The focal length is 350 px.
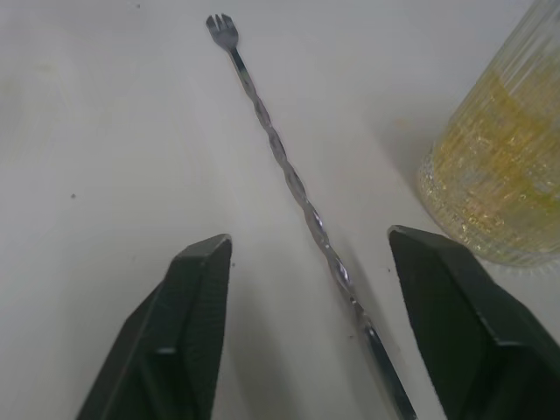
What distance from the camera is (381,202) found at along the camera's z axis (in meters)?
0.14

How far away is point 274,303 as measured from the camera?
0.11 m

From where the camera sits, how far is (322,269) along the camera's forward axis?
116 millimetres

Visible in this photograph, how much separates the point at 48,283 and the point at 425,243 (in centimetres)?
10.6

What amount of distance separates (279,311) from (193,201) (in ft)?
0.16

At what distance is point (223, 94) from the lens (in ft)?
0.53

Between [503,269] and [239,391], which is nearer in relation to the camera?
[239,391]

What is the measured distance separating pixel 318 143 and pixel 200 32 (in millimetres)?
97

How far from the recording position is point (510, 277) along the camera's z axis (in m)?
0.12

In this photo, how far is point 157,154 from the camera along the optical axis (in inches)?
5.34

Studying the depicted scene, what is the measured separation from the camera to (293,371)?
0.10 metres

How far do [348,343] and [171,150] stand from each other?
0.317 ft

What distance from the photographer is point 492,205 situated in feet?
0.39

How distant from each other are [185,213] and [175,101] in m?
0.06

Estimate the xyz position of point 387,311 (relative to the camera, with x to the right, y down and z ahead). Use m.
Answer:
(0.035, 0.033, 0.111)

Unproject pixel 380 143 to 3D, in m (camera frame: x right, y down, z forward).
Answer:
(0.045, -0.030, 0.156)

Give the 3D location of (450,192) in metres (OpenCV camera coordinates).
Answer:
(0.065, -0.006, 0.131)

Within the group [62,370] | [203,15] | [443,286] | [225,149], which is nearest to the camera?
[443,286]

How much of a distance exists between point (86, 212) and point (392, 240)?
0.10m

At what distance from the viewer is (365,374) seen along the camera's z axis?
3.91 inches

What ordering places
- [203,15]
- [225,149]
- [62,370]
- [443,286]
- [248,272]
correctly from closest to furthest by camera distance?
[443,286] < [62,370] < [248,272] < [225,149] < [203,15]

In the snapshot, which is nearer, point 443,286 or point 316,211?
point 443,286

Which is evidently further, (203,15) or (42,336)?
(203,15)
